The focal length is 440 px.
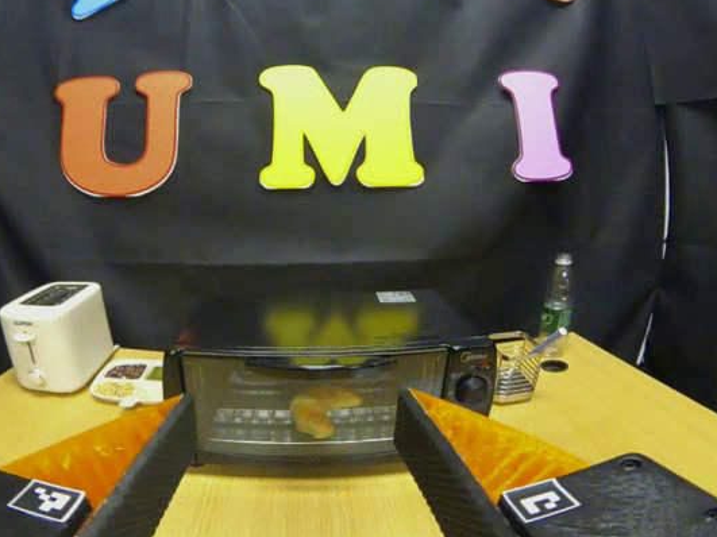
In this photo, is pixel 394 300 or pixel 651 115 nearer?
pixel 394 300

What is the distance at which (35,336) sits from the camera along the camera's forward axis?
17.85 inches

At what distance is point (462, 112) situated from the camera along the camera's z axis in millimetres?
820

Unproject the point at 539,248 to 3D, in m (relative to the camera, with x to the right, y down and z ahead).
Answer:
(0.394, -0.037, 0.879)

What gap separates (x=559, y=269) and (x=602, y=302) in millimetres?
355

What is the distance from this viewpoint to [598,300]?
0.910m

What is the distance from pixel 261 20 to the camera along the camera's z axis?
725 mm

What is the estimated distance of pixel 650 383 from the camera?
55.0 cm

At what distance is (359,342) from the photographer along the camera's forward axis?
1.312 feet

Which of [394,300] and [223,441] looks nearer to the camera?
[223,441]

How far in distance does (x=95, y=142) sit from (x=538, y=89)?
94.1 cm

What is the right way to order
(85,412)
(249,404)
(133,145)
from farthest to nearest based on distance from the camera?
(133,145) > (85,412) > (249,404)

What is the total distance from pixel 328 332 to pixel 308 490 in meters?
0.198

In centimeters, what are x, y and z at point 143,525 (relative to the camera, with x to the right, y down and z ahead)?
(-5.0, 7.8, 8.2)

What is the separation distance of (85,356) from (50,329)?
0.099 metres

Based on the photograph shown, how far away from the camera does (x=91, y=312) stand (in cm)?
58.0

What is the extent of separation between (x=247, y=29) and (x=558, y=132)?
0.710m

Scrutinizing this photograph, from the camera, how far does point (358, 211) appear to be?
803mm

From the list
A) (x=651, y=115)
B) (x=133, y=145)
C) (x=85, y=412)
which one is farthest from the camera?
(x=651, y=115)

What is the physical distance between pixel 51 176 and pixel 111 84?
243 mm

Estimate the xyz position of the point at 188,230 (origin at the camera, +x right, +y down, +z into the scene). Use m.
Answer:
(-0.314, -0.076, 0.752)

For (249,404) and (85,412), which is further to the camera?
(85,412)

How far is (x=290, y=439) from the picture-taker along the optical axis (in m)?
0.409
